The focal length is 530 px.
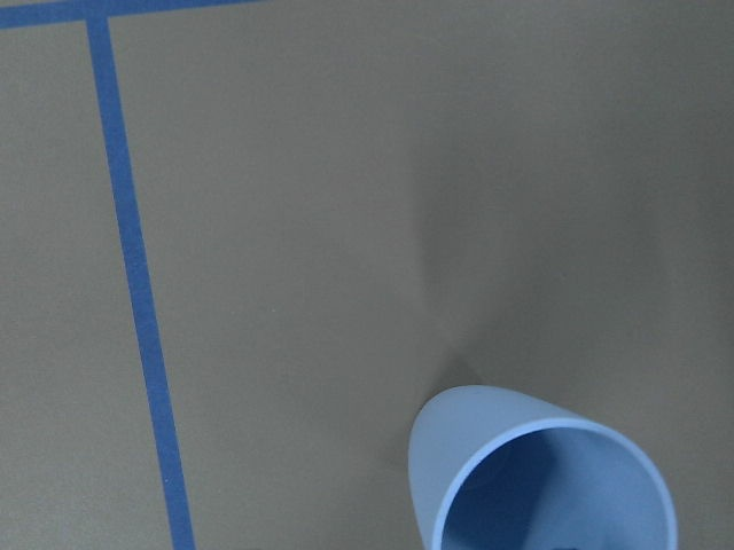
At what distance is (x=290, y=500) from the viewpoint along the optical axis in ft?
0.864

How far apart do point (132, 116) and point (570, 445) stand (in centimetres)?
24.7

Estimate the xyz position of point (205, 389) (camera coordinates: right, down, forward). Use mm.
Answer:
(-78, 54, 258)

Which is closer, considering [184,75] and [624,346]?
[184,75]

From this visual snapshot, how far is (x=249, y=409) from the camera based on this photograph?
26.0 cm

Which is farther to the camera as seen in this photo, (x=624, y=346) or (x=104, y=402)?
(x=624, y=346)

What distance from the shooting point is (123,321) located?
9.98 inches

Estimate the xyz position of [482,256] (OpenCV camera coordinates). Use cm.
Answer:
(5.8, -1.1, 26.9)

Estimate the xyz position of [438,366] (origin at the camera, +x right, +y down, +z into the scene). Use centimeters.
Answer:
(3.6, 4.4, 26.8)

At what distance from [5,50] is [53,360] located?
0.146 meters

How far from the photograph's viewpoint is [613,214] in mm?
274

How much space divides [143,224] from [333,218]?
90 mm

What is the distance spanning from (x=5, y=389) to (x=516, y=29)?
0.303 meters

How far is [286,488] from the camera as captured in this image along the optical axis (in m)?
0.263

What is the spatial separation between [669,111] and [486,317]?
14.4 centimetres

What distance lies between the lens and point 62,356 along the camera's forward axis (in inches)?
9.90

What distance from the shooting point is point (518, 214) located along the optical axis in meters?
0.270

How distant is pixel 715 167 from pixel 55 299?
33.7 centimetres

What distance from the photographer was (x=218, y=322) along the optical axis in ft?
0.845

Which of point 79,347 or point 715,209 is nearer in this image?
point 79,347

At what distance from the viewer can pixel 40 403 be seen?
0.823 ft
